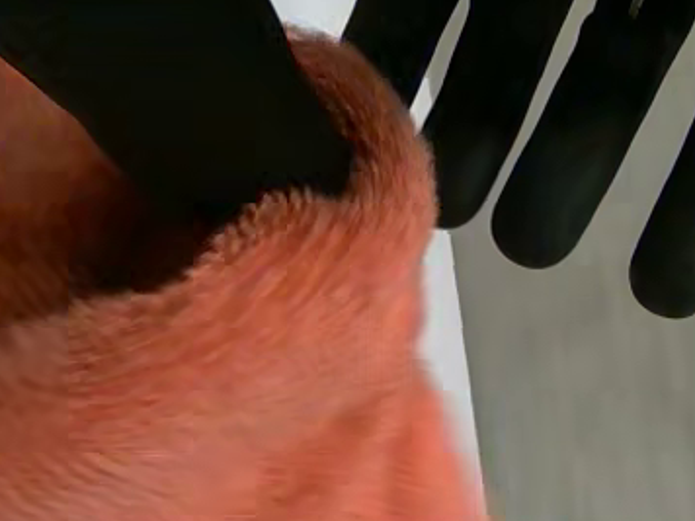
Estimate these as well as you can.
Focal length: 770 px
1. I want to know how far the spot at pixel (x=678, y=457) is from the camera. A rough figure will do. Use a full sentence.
Judging by eye, the spot at pixel (x=678, y=457) is 54 centimetres from the camera.
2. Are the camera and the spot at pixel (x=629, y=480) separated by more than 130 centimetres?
No.
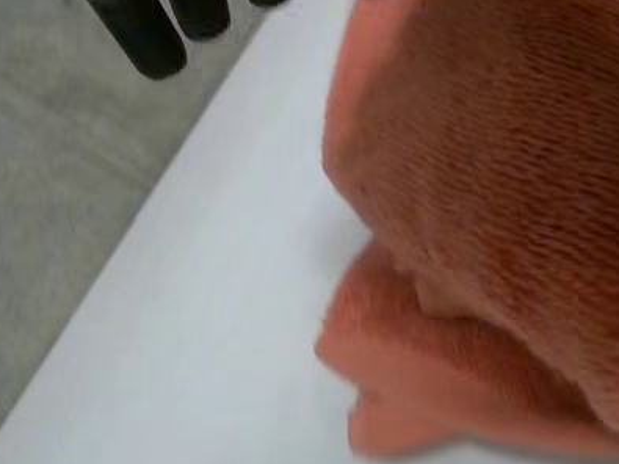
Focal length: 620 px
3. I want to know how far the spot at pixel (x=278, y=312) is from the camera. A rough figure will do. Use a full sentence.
Judging by eye, the spot at pixel (x=278, y=312) is 30 centimetres from the camera.
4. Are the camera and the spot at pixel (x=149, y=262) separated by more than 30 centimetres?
Yes.
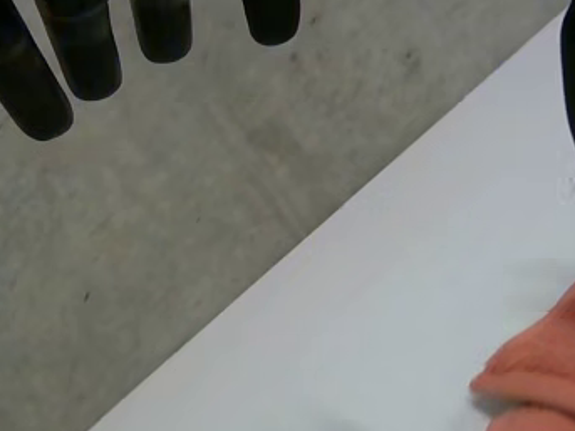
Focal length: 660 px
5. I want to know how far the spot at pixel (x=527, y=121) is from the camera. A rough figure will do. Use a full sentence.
Judging by eye, the spot at pixel (x=527, y=121) is 60 centimetres from the camera.
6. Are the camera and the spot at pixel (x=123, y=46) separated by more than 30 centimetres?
Yes.
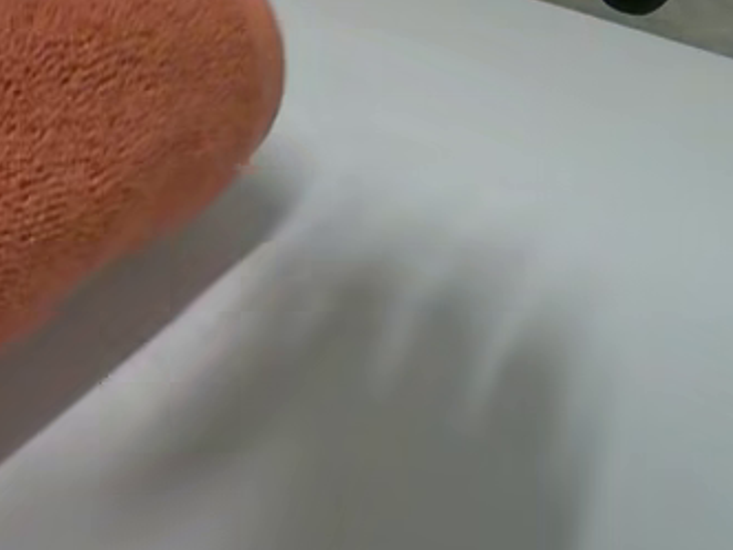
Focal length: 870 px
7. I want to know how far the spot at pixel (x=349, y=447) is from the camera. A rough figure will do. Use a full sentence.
Judging by eye, the spot at pixel (x=349, y=447) is 26 centimetres from the camera.
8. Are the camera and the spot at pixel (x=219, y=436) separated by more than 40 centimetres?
No.
